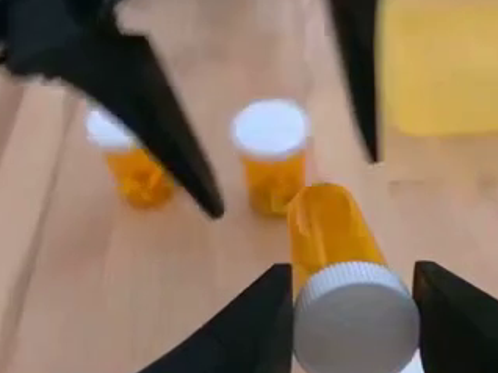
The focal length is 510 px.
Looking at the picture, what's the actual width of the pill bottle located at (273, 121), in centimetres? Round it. 4 cm
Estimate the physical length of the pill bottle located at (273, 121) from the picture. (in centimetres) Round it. 7 cm
